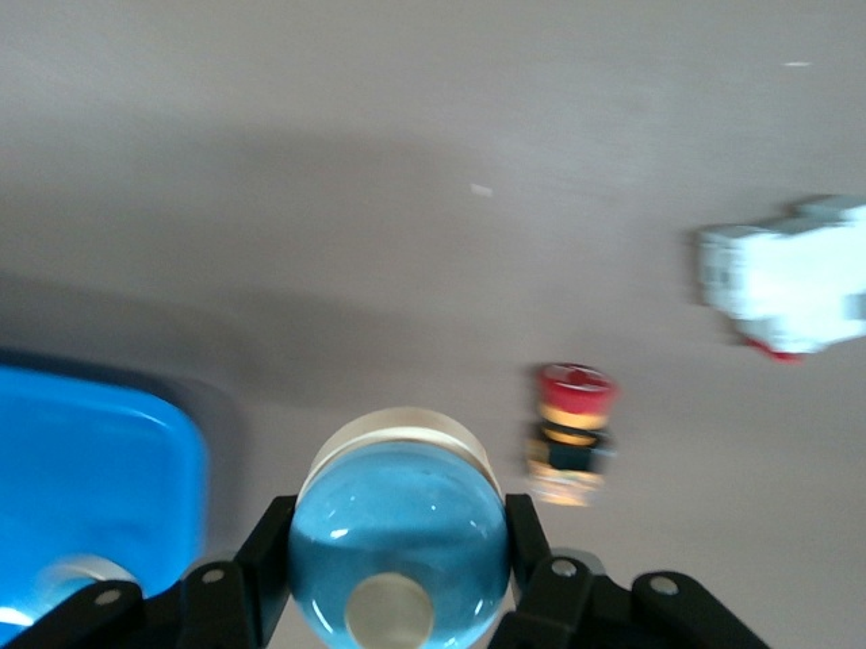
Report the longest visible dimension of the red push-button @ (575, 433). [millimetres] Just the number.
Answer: 82
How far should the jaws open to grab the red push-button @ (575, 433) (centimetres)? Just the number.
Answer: 5
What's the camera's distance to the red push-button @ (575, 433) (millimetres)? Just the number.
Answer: 292
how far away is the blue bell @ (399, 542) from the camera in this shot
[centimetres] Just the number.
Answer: 12
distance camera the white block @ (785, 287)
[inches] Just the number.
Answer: 10
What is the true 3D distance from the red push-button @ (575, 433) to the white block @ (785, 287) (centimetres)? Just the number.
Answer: 13
